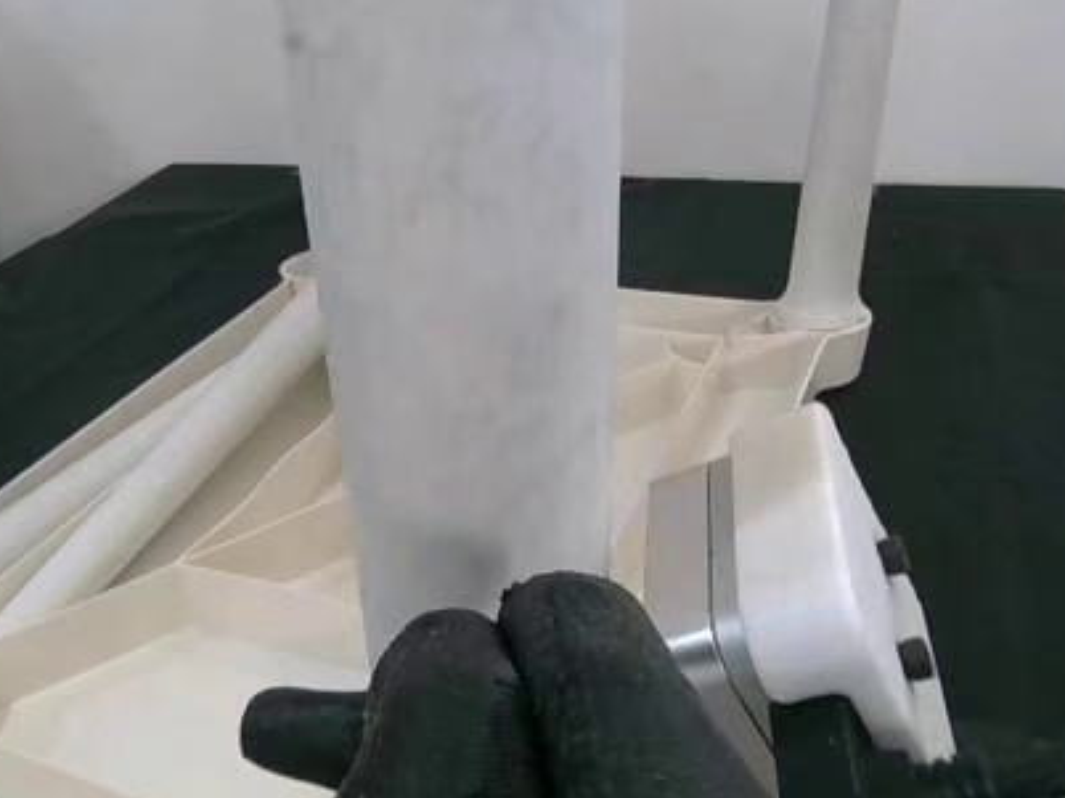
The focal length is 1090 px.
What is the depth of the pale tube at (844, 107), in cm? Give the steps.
Real span ≈ 3.5 cm
Edge pixels: (816, 104), (884, 112)
Span in the image = √((884 - 816)² + (112 - 104)²) = 68 px
Distance from the camera = focal length · real span / span in the image = 1090 · 3.5 / 68 = 56.1 cm
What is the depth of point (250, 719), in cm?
15.5
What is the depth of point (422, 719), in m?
0.07
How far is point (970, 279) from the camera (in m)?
0.68
